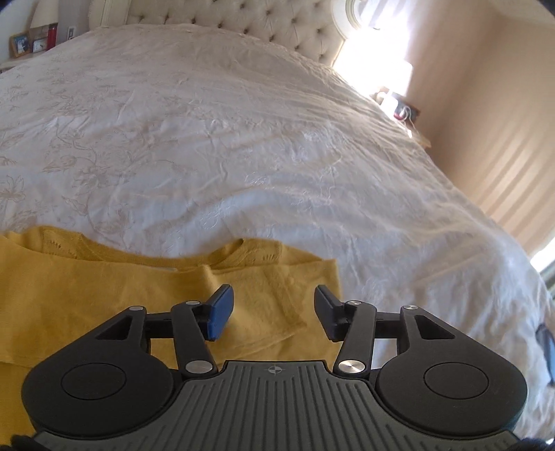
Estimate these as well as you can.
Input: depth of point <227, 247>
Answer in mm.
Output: The camera is 307 millimeters from point <227, 247>.
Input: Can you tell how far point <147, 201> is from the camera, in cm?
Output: It's 30.4 centimeters away.
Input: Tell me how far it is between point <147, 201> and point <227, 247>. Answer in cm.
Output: Straight line: 12.3 centimeters.
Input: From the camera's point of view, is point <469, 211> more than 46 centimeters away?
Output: Yes
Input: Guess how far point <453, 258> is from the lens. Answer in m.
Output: I'd say 0.421 meters.
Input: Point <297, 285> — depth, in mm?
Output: Point <297, 285> sits about 290 millimeters away.
